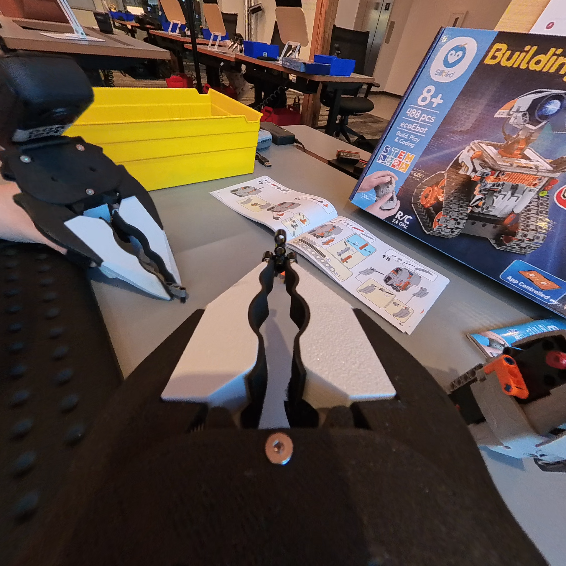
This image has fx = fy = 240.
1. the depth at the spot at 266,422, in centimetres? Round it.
18 cm
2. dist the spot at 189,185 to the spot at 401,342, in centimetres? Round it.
41 cm
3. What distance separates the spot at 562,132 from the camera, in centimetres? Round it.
24 cm
